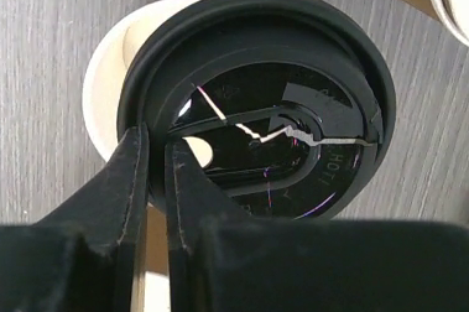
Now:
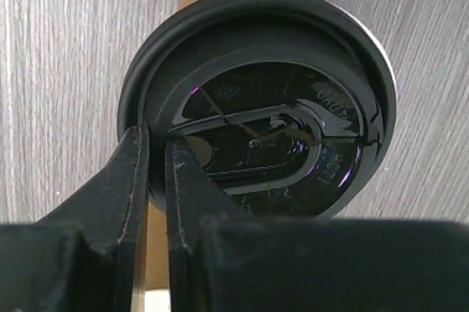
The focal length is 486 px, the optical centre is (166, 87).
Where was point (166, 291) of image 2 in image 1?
hidden
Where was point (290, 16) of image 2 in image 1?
moved
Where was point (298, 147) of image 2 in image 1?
moved
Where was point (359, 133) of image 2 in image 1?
moved
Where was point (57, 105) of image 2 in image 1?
[23, 126]
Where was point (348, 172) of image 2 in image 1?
moved
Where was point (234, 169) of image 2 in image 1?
moved
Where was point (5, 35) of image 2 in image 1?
out of view
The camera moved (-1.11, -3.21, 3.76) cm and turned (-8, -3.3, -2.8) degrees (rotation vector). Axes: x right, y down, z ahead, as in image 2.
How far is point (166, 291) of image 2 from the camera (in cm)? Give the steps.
In image 1: hidden, so can't triangulate
Depth by eye: about 20.7 cm
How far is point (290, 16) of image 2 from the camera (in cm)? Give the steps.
In image 1: it moved, so can't triangulate
Depth by eye: about 13.8 cm
